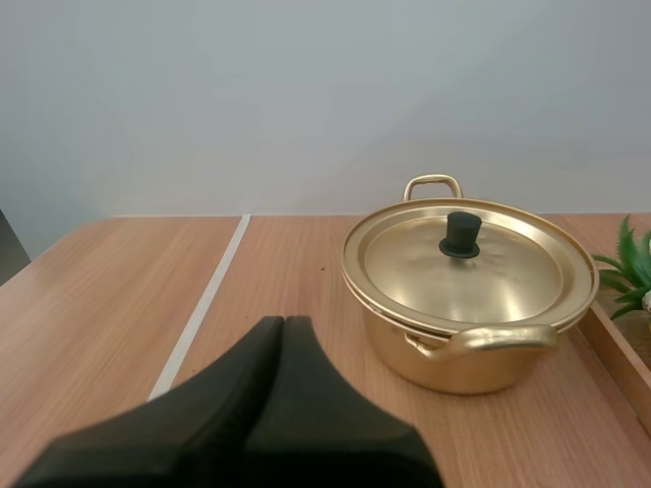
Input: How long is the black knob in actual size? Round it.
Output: around 3 cm
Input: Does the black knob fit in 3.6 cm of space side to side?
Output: Yes.
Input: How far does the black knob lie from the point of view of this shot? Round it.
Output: I'd estimate 26 cm.
